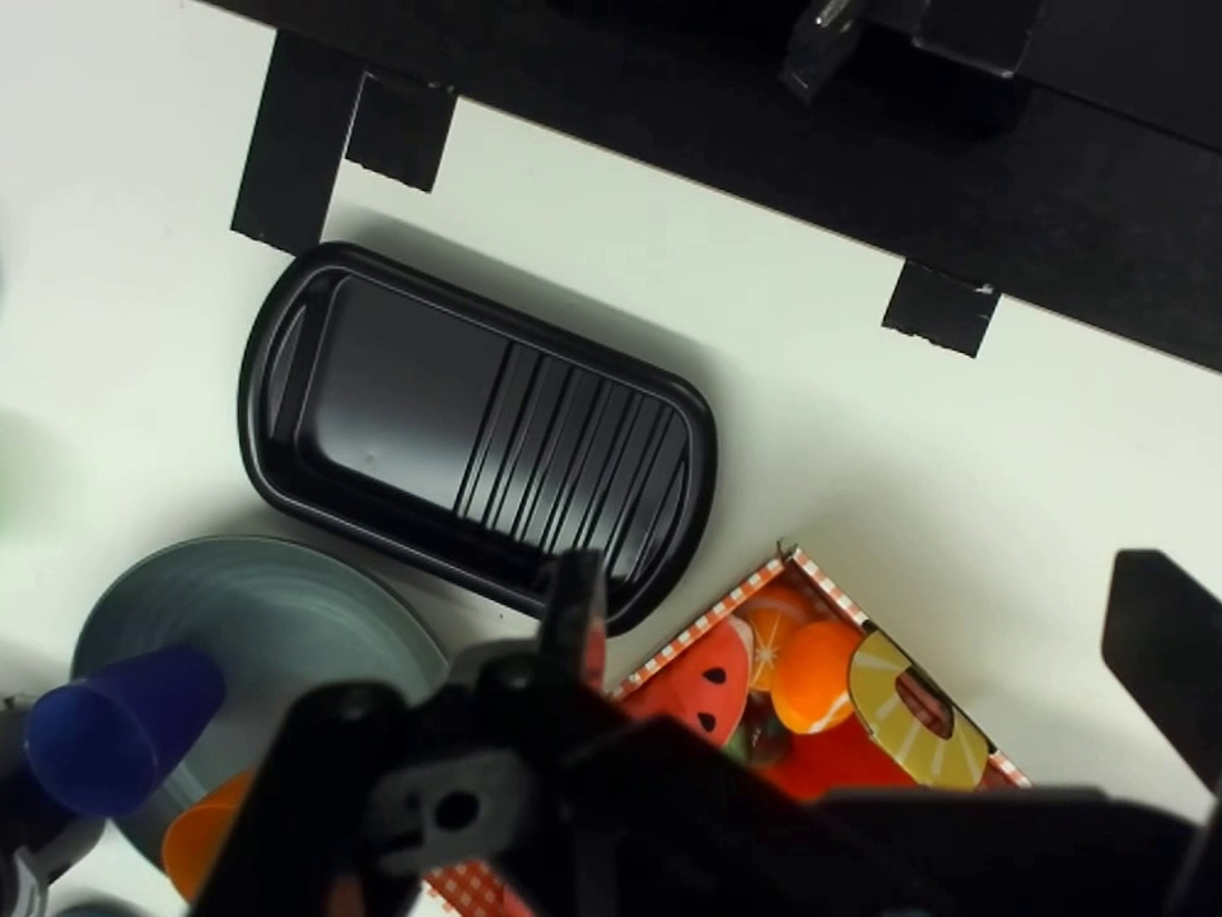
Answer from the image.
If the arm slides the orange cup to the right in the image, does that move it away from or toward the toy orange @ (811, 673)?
toward
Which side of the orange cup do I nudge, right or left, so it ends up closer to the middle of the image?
left
